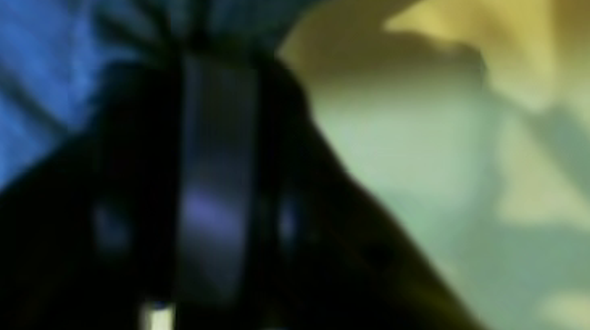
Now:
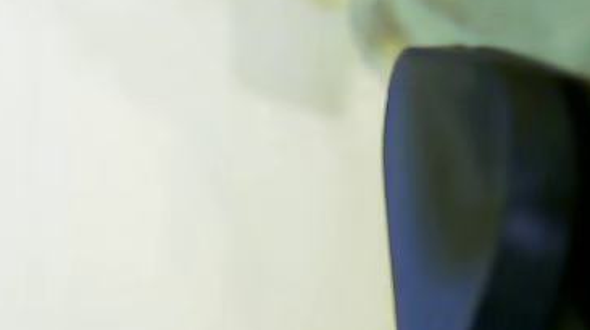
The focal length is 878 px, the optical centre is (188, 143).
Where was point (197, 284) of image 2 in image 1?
out of view
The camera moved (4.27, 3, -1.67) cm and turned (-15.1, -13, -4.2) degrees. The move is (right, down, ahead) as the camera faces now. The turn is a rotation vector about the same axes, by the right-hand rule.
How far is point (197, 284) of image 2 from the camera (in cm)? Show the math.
In image 1: out of view, so can't triangulate
Estimated depth: about 28.3 cm
